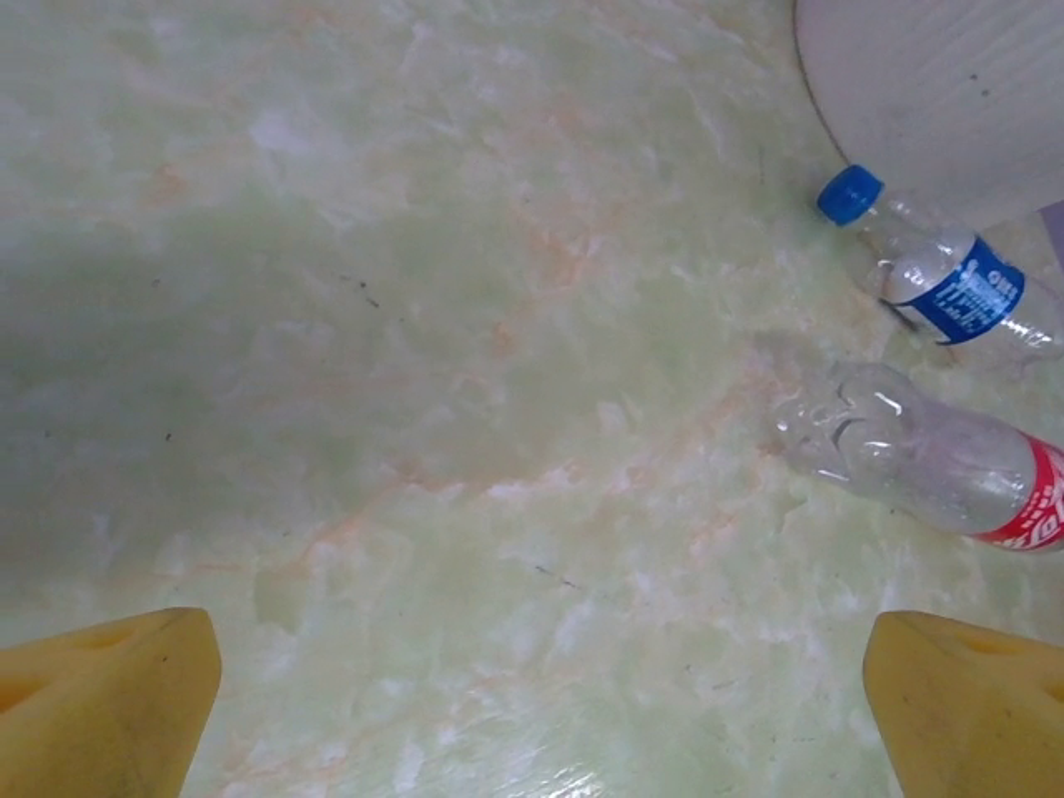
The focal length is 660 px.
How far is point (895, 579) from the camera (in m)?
0.335
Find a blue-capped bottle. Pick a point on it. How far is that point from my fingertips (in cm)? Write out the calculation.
Where the fingertips would meet: pixel (539, 602), depth ≈ 9.5 cm
Blue-capped bottle: pixel (950, 286), depth ≈ 35.0 cm
Forward = object depth - fingertip depth = 35.0 - 9.5 = 25.5 cm
Right of the fingertips ≈ 22.5 cm
Down from the fingertips ≈ -9.0 cm
Straight-line distance = sqrt(forward^2 + right^2 + down^2) = sqrt(25.5^2 + 22.5^2 + (-9.0)^2) = 35.2 cm
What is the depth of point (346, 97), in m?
0.244
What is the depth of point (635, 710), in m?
0.240
